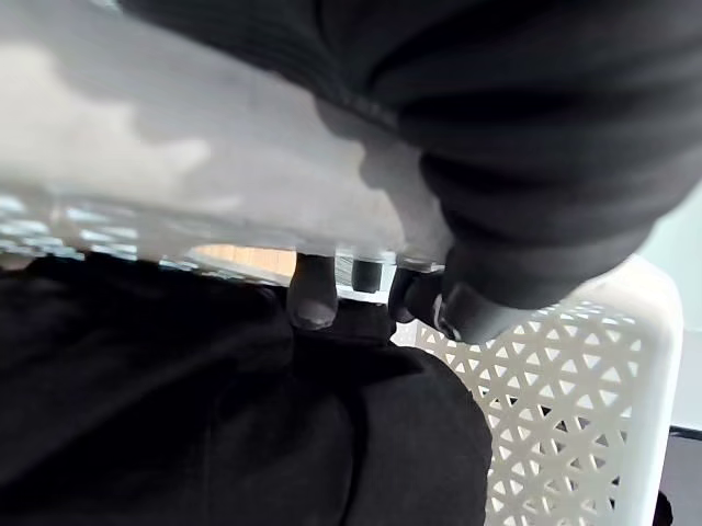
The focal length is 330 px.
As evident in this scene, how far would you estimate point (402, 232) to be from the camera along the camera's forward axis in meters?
0.067

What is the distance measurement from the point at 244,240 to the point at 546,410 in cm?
17.8

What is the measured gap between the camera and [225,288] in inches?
4.83

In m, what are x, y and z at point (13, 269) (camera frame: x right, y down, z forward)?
(-0.108, -0.001, 0.102)

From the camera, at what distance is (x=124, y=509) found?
6.4 centimetres

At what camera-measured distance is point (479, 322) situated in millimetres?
79

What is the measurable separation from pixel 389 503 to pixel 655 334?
13.2 cm

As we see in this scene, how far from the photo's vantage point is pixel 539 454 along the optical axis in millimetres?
171

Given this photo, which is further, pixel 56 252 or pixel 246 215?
pixel 56 252

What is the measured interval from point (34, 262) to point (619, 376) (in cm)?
23.2

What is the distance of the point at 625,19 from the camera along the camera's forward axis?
3.3 cm

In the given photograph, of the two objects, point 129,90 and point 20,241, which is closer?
point 129,90

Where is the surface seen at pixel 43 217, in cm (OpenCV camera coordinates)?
(-6.3, -1.1, 6.6)

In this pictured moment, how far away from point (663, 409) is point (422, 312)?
111mm

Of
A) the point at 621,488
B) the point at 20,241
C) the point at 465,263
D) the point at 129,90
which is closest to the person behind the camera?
the point at 129,90

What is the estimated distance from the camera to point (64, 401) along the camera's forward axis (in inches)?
2.84

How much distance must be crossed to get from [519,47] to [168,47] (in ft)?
0.145

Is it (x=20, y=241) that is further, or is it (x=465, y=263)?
(x=20, y=241)

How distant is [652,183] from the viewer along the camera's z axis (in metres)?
0.045

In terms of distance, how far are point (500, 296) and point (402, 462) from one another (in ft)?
0.197

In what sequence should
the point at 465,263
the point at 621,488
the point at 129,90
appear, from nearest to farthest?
the point at 129,90, the point at 465,263, the point at 621,488

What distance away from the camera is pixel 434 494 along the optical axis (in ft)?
0.315

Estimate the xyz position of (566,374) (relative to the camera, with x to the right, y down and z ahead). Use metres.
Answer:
(0.107, 0.052, 0.168)
